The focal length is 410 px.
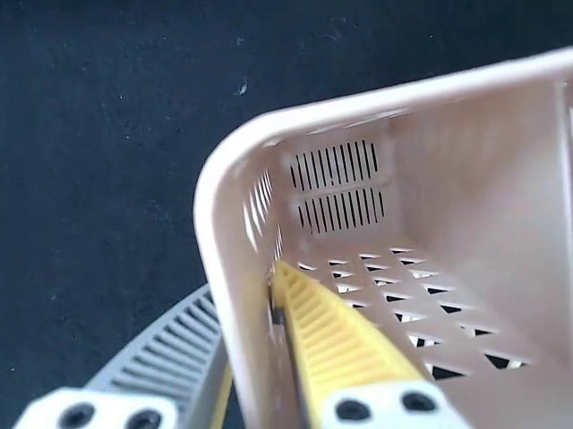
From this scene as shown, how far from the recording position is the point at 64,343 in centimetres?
21.9

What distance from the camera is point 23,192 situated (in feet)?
0.690

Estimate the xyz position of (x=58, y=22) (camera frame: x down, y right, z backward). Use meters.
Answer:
(-0.092, -0.107, -0.201)

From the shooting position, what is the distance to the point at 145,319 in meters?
0.218

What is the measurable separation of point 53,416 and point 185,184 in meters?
0.149

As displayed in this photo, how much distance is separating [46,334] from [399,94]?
0.735 ft

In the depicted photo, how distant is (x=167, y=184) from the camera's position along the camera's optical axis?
8.25 inches

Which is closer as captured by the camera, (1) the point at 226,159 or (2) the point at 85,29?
(1) the point at 226,159

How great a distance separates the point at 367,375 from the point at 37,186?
0.641 ft

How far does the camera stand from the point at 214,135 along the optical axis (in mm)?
207

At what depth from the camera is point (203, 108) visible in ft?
0.674

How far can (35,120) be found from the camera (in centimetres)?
20.6

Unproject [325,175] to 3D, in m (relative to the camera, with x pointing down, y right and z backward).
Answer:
(-0.018, 0.025, -0.211)

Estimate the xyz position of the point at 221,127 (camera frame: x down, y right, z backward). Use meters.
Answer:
(-0.042, -0.028, -0.207)

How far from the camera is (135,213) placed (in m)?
0.211

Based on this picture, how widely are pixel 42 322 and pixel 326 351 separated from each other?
18.7 cm

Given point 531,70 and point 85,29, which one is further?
point 85,29

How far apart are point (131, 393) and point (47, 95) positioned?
18.0cm

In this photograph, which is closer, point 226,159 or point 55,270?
point 226,159

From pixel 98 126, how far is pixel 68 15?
0.055 m

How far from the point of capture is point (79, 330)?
218 millimetres
